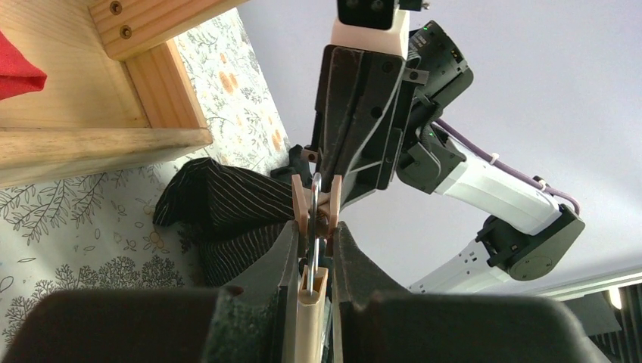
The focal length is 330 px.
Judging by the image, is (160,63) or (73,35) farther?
(160,63)

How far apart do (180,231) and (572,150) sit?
2.965ft

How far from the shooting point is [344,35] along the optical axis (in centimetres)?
24.3

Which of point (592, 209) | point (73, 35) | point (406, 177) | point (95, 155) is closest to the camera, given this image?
point (95, 155)

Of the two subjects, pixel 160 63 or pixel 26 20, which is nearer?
pixel 26 20

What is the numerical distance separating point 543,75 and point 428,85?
0.639 metres

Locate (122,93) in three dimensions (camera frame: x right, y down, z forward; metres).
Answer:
(-0.175, -0.079, 0.282)

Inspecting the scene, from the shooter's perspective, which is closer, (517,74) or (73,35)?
(73,35)

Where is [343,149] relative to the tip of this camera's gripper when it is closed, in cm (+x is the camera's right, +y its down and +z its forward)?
(1.6, -4.2, 6.1)

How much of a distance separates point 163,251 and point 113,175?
74 mm

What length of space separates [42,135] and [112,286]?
0.378ft

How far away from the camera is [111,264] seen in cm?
22.4

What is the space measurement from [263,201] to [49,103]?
0.525ft

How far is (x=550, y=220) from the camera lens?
41.6 cm

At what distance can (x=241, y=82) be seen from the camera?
1.982 feet

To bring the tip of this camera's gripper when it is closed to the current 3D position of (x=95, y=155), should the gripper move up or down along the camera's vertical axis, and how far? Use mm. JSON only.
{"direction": "up", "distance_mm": 36}

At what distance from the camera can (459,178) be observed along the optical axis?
370 mm

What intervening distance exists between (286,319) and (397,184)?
812 mm

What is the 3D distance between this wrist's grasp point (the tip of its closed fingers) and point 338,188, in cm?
2.2

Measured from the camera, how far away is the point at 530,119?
2.574 feet

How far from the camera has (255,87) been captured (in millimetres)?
677

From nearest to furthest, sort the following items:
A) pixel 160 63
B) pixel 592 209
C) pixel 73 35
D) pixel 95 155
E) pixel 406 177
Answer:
1. pixel 95 155
2. pixel 73 35
3. pixel 160 63
4. pixel 406 177
5. pixel 592 209

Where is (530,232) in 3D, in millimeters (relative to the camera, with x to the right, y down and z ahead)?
(277, 65, 430)

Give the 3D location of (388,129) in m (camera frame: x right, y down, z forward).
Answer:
(0.049, -0.040, 0.242)

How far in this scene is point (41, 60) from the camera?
8.66 inches

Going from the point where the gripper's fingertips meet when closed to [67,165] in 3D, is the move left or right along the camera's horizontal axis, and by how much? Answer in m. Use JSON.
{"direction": "left", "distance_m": 0.135}

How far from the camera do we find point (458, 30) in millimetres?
748
